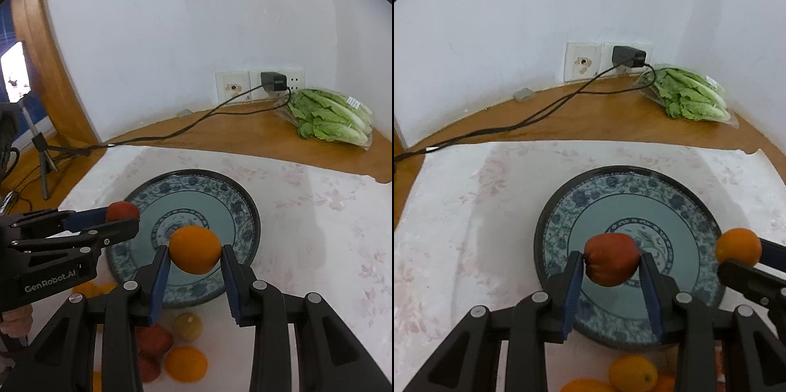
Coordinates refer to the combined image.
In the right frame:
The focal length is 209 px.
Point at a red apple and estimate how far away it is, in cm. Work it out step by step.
Position in the image: (611, 258)
Edge pixels: (583, 260), (639, 260)
Size in the image = 639 - 583 = 56 px
Actual size ≈ 3.1 cm
Depth = focal length · actual size / size in the image = 209 · 3.1 / 56 = 11.6 cm
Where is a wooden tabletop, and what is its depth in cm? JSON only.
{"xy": [584, 118], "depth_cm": 30.5}
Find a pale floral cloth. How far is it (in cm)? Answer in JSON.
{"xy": [447, 210], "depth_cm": 16.6}
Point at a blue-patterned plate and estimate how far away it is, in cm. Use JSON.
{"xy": [688, 206], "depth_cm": 21.0}
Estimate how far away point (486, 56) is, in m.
0.223
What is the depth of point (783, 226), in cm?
23.7
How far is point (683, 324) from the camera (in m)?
0.066
